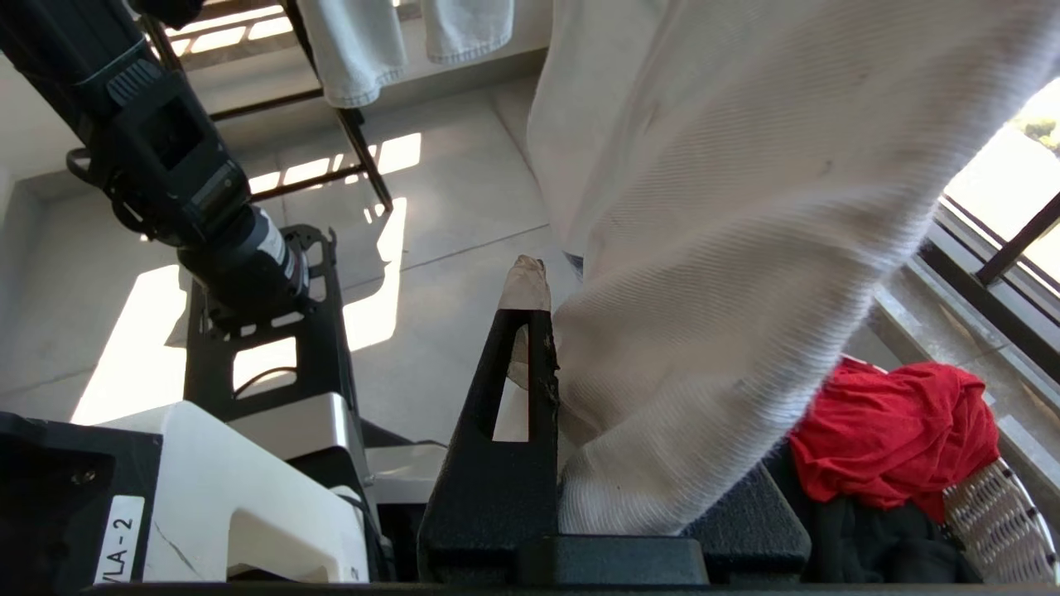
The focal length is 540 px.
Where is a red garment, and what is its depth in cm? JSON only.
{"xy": [896, 433], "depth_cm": 54.8}
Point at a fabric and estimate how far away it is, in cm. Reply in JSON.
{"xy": [878, 545], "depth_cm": 53.5}
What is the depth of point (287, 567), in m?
0.341
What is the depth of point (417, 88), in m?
1.530
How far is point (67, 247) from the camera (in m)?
1.289
